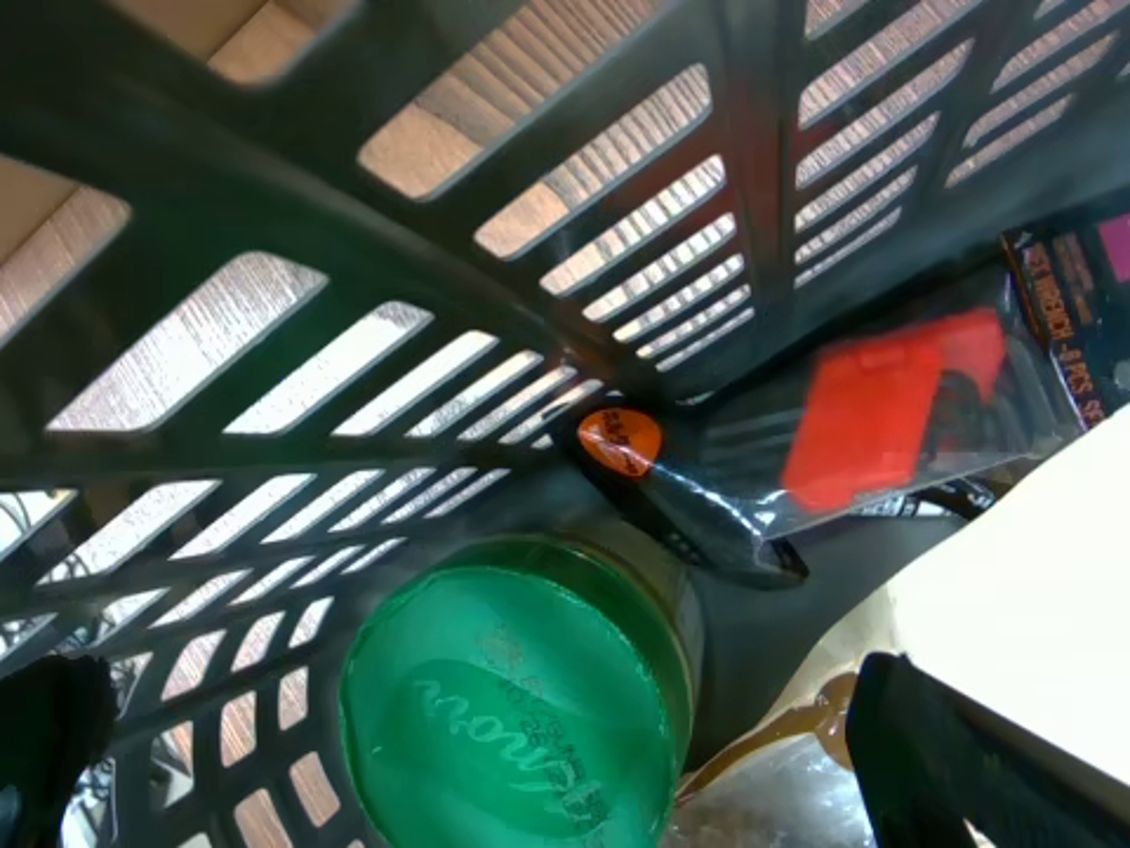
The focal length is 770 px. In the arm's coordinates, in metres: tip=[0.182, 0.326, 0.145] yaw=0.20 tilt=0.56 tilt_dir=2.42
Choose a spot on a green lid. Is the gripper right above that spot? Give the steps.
Green lid: at (519, 714)
Going straight down, the gripper lands at: (548, 616)
Error right in the image ≈ -0.006 m
Error up in the image ≈ -0.018 m
Image right, in the arm's axes = (cos(yaw), sin(yaw)) = (cos(0.20), sin(0.20)) = (0.980, 0.199)
Image up, in the arm's axes = (-sin(yaw), cos(yaw)) = (-0.199, 0.980)
Move = error right × image right + error up × image up = -0.006 × (0.980, 0.199) + (-0.018) × (-0.199, 0.980) = (-0.002, -0.019) m
New position = tip + move = (0.182, 0.326) + (-0.002, -0.019) = (0.180, 0.307) m
Length of the move = √((-0.002)² + (-0.019)²) = 0.019 m
Lined up (within 0.02 m)? 0.019 < 0.02, so yes
